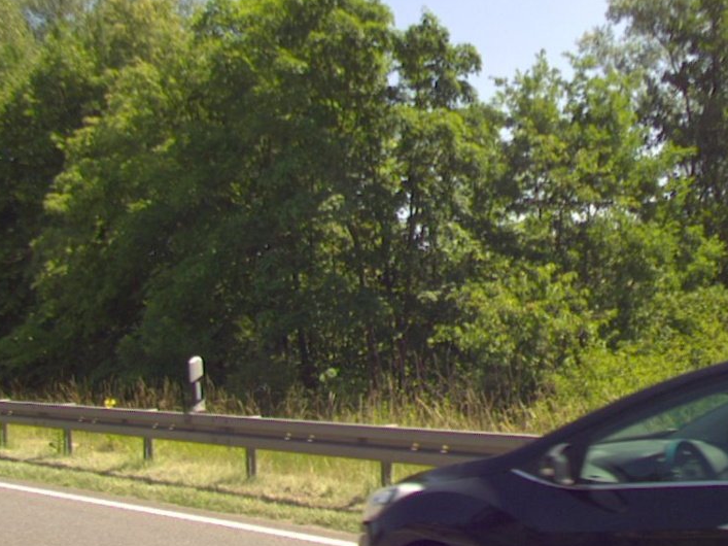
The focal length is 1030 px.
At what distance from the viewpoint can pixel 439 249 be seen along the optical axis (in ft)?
62.0

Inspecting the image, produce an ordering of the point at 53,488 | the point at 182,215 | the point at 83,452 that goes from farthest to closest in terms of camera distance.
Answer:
the point at 182,215 → the point at 83,452 → the point at 53,488

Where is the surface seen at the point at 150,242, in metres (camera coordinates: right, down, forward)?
(-4.66, -0.63, 23.03)

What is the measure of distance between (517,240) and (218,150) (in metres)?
6.61

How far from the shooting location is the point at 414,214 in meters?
19.7

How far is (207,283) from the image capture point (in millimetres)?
20668

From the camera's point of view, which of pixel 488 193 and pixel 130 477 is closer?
pixel 130 477

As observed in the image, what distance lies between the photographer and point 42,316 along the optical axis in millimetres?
28942

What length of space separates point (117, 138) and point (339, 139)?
7.80 metres

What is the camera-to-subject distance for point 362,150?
2018 centimetres

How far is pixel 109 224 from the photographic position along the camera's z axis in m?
27.5

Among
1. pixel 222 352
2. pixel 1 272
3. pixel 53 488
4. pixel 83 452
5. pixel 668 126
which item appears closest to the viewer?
pixel 53 488

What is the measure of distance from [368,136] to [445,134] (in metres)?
3.85

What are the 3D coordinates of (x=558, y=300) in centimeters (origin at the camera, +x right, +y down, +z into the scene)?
(325, 45, 1690)

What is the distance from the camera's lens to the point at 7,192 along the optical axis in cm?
3167

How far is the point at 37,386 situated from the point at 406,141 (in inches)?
532

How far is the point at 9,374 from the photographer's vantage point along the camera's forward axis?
28.3 m

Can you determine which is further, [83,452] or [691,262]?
[691,262]

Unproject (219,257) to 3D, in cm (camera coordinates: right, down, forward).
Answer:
(-286, -29, 2089)

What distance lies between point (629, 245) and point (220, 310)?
8.15 meters

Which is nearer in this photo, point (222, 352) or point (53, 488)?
point (53, 488)

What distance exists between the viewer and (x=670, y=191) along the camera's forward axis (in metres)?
20.3

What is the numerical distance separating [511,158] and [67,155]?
466 inches
